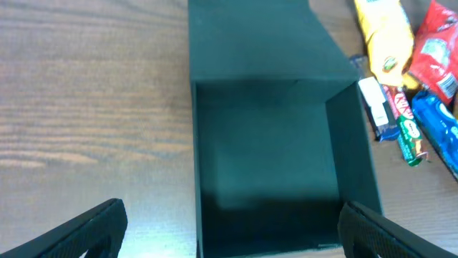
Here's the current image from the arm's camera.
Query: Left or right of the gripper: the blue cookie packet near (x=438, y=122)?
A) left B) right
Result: B
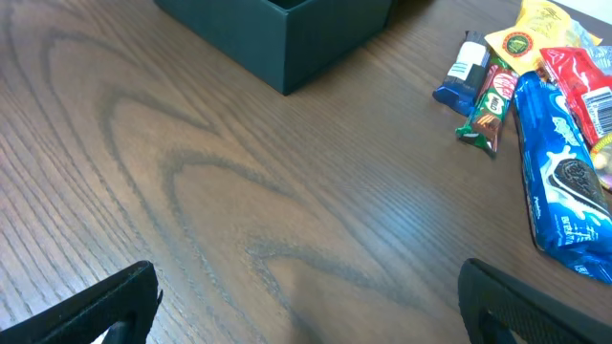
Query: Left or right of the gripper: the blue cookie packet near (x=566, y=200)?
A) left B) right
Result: B
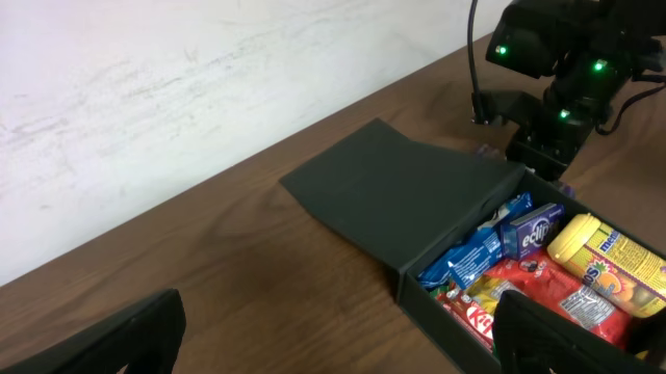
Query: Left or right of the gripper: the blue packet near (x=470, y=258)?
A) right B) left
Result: A
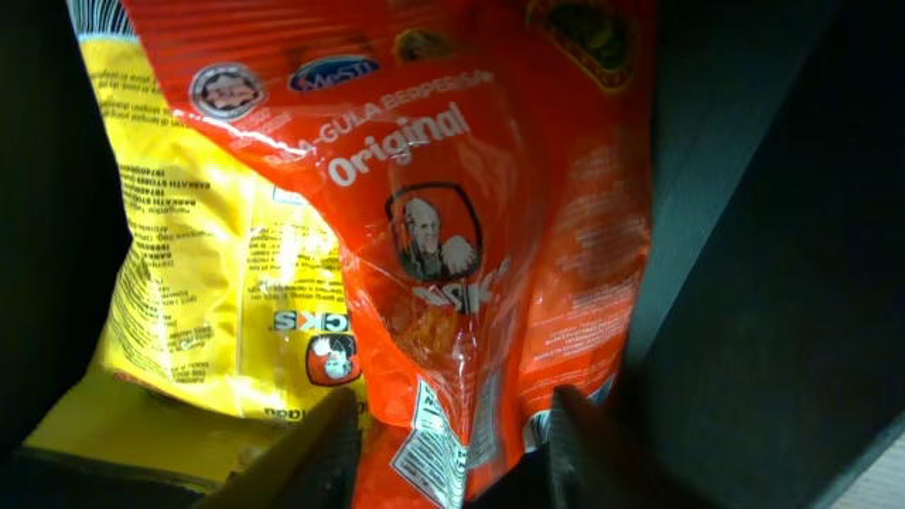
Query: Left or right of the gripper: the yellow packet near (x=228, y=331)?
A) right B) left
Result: B
